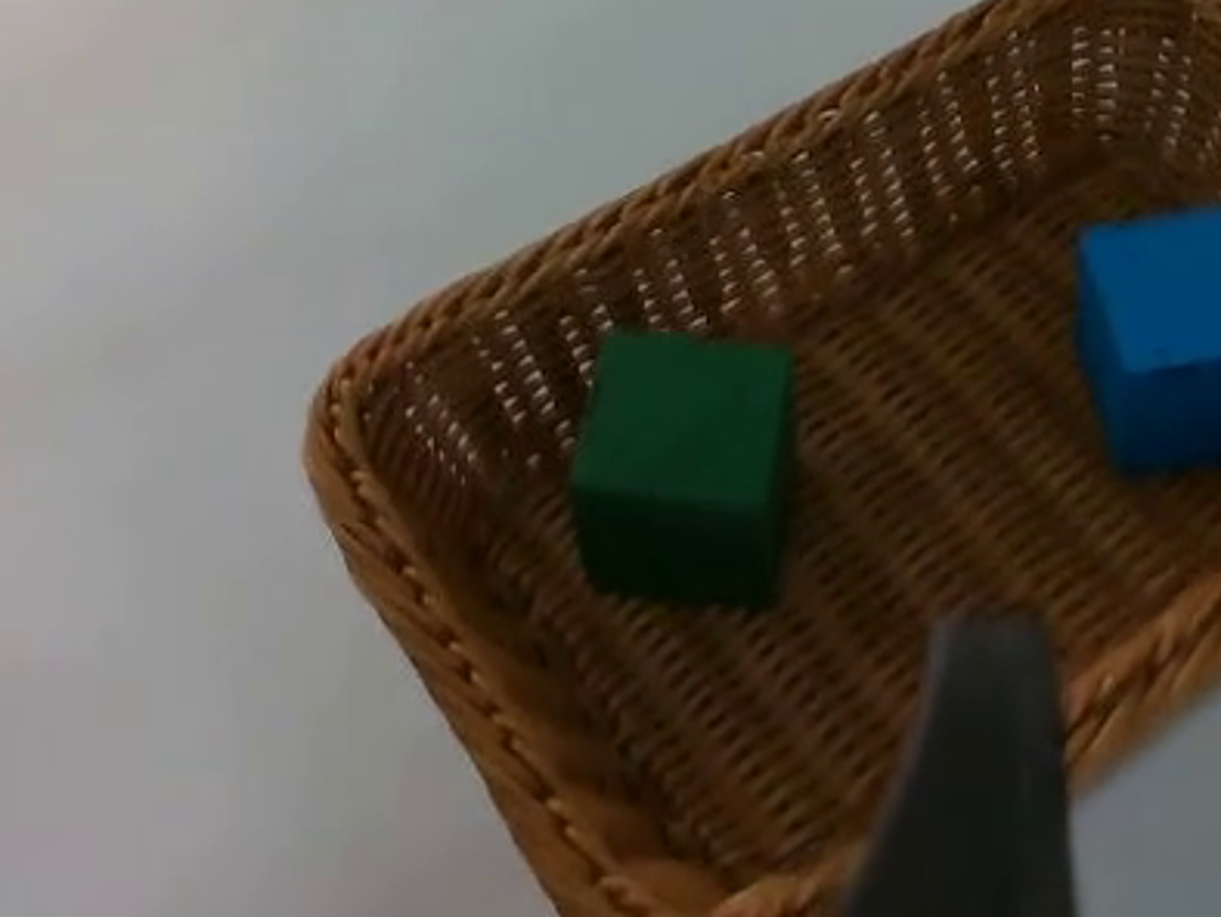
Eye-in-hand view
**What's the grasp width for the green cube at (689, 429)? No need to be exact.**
5 cm

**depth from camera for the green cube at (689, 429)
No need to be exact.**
47 cm

